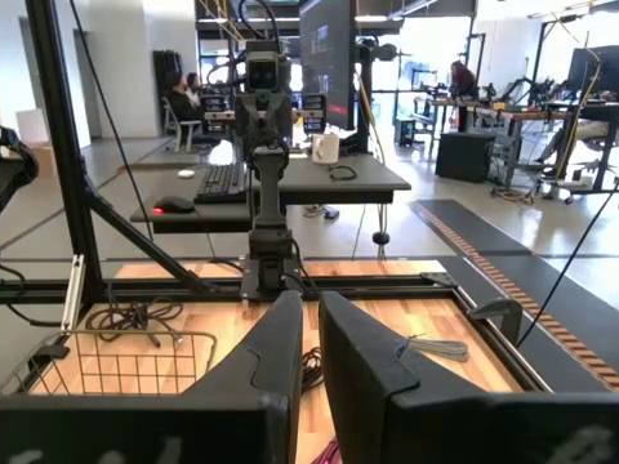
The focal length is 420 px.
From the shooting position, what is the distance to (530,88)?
523.7 cm

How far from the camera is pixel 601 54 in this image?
14.873 ft

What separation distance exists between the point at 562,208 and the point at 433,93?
7.552 feet

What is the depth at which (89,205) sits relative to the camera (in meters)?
0.744

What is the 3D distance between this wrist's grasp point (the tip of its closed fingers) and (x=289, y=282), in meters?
0.761

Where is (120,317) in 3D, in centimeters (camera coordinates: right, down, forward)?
(-35.6, 16.2, 76.3)

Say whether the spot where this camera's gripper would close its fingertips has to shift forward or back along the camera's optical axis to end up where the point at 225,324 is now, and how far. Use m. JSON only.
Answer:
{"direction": "forward", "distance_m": 0.653}

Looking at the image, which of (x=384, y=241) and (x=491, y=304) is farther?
(x=384, y=241)

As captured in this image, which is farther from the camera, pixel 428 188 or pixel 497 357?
pixel 428 188

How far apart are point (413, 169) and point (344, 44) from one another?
5.057 metres

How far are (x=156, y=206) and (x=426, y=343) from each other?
0.815 m

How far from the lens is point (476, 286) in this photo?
277.0 centimetres

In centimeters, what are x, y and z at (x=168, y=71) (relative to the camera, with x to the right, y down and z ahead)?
(-202.3, -229.5, 587.8)

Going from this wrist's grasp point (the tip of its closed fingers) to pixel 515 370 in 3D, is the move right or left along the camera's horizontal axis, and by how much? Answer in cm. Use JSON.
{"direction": "right", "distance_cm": 31.0}

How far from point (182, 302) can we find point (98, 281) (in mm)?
171

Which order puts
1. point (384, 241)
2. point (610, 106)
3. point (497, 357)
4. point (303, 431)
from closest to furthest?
point (303, 431), point (497, 357), point (384, 241), point (610, 106)

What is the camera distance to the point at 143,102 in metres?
6.011

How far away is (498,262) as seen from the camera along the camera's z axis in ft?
10.301

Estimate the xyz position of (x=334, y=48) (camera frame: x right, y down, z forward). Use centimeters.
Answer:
(6.8, -51.4, 119.3)

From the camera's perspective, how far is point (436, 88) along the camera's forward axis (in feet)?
18.879

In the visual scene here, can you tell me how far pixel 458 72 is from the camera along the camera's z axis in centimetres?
557.4

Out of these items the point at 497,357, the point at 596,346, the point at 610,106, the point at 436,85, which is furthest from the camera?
the point at 436,85

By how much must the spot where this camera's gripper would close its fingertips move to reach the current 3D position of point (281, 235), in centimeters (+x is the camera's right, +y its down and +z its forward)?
(-5.5, -1.3, 69.1)

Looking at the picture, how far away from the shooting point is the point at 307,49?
54.99 inches

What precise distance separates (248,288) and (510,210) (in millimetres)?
4054

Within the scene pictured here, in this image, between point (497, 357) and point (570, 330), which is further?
point (570, 330)

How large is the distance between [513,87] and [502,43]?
644mm
